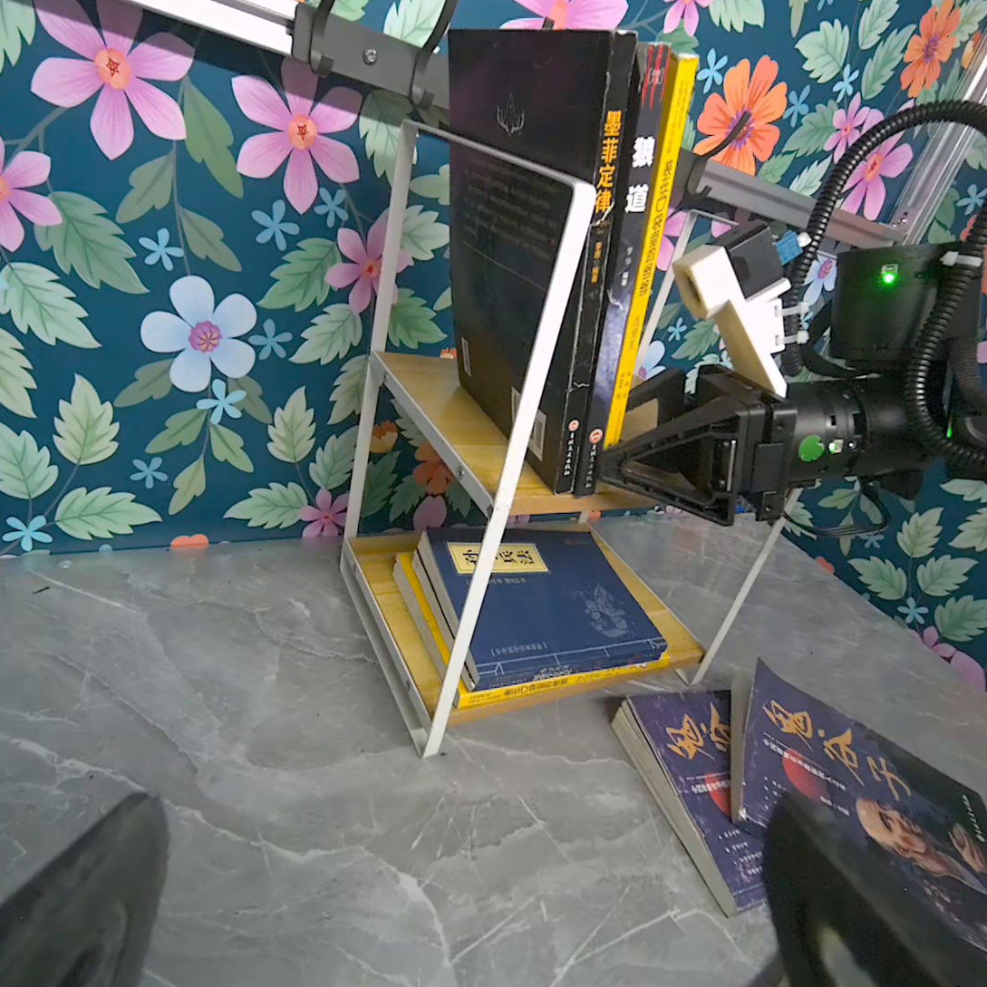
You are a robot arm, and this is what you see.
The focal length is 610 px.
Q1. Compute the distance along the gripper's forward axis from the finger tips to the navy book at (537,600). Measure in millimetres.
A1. 340 mm

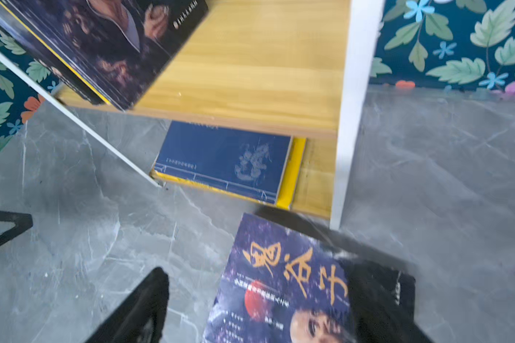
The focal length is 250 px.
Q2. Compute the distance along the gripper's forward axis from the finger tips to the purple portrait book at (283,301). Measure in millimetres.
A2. 113 mm

